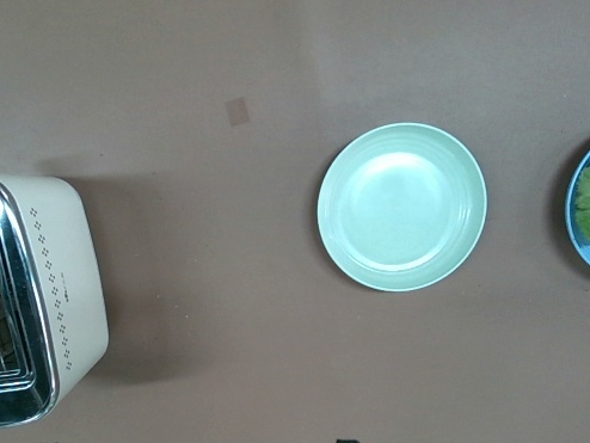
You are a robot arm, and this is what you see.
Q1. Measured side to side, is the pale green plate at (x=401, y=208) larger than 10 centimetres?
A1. Yes

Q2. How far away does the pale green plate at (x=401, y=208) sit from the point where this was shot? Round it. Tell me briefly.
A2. The camera sees the pale green plate at (x=401, y=208) at a depth of 56 centimetres.

